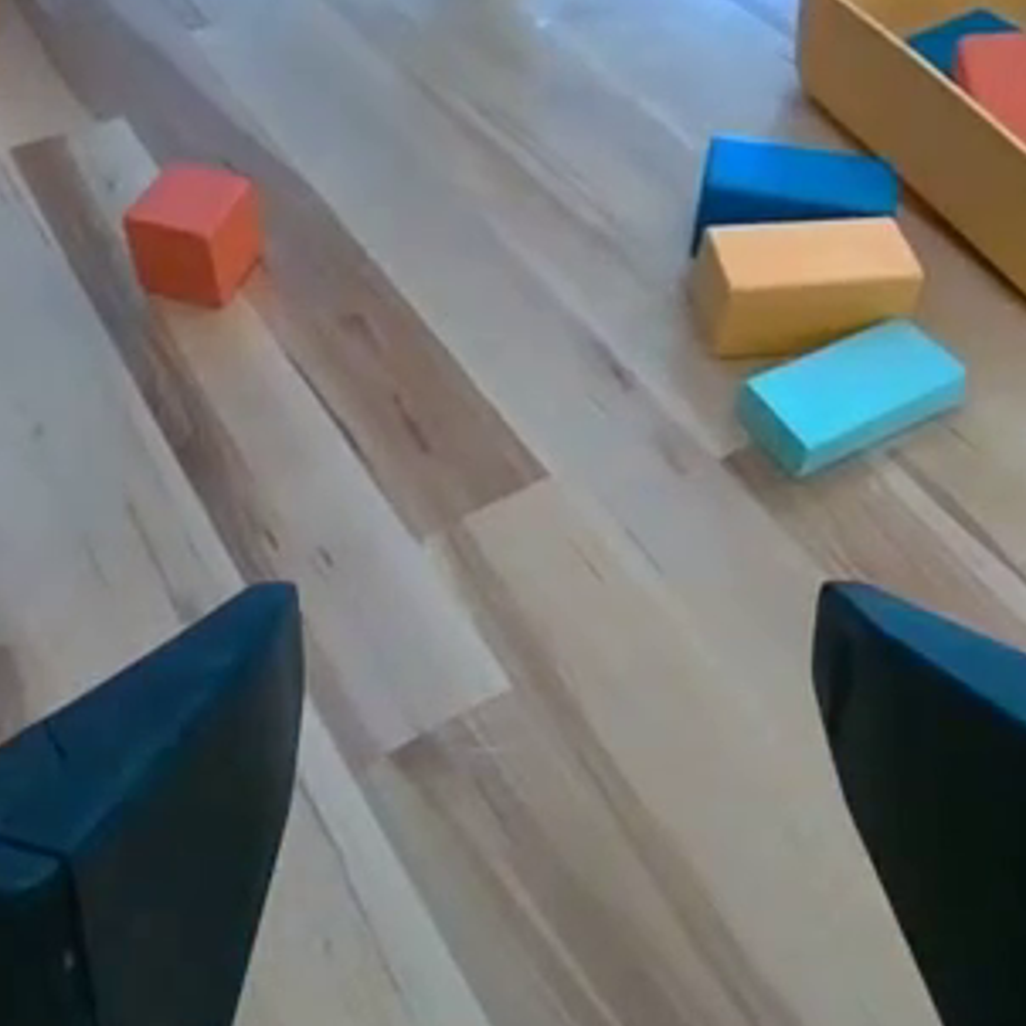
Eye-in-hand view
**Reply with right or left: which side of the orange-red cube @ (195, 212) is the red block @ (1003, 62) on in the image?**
Right

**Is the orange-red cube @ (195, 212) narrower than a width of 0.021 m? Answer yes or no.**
No

